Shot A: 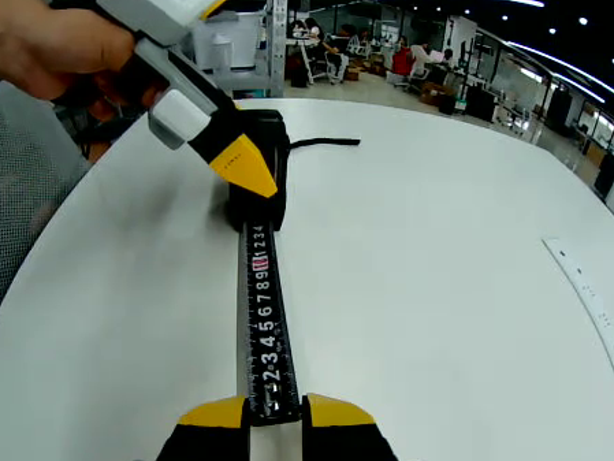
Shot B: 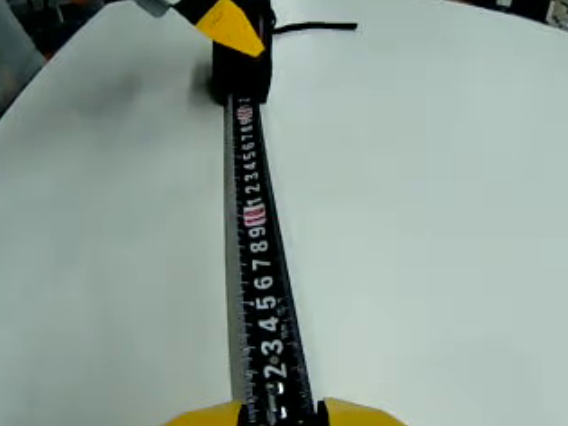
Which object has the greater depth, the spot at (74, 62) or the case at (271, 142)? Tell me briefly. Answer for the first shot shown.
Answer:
The case at (271, 142), it's more distant.
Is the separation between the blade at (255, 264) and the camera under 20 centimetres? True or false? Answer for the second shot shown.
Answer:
True
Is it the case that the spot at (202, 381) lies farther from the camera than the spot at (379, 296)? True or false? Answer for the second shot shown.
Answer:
False
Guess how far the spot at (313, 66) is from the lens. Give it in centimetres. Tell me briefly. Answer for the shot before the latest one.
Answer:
Approximately 381.0 centimetres.
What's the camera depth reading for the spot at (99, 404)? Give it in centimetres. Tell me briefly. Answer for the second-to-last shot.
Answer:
I'd say 10.9 centimetres.
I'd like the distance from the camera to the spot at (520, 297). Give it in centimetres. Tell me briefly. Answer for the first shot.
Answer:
About 20.4 centimetres from the camera.
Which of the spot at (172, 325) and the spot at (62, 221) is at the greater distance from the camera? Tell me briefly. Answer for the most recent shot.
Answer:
The spot at (62, 221).
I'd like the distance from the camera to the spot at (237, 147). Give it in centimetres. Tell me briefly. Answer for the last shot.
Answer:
It's about 22.7 centimetres away.
